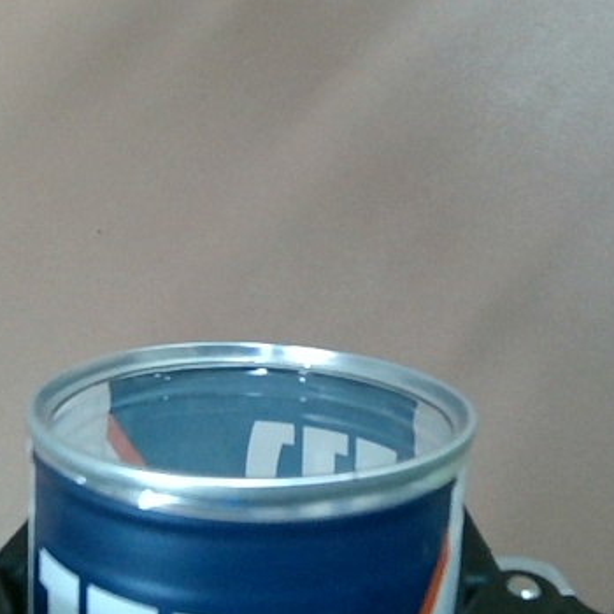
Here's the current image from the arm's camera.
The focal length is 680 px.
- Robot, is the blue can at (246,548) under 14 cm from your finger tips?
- yes
